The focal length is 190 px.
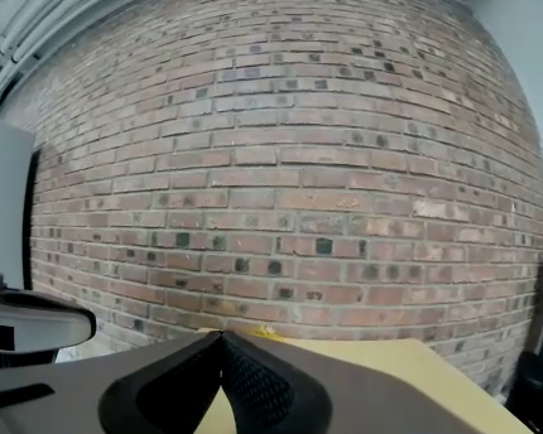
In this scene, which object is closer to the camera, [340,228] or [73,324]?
[73,324]

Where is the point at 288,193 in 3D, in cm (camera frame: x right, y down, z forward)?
(4.4, -6.0, 49.7)

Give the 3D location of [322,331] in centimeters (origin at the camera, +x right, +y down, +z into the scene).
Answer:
(14.6, 29.3, 45.7)

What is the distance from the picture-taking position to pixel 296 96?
0.528 m

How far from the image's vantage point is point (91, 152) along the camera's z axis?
0.526 meters

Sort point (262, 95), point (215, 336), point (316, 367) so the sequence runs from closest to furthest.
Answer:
point (316, 367) → point (215, 336) → point (262, 95)

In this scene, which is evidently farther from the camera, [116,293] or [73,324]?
[116,293]

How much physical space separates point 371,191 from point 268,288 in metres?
0.368

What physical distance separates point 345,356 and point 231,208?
0.455m

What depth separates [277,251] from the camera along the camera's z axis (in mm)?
482

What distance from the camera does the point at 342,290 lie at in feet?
1.538

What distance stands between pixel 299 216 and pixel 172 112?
515mm

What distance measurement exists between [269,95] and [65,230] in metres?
0.930

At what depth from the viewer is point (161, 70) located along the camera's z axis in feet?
1.820

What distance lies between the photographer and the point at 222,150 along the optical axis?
0.511 m

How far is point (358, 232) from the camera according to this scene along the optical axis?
485mm

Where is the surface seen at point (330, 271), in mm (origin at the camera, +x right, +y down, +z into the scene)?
(151, 135, 474)

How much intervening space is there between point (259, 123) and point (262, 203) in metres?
0.233

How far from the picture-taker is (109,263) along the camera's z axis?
0.478 metres

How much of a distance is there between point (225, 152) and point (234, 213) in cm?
17.8

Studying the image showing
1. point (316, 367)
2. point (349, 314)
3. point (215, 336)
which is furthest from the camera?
point (349, 314)

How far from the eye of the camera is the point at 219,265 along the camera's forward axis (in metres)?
0.477

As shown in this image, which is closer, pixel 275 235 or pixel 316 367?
pixel 316 367
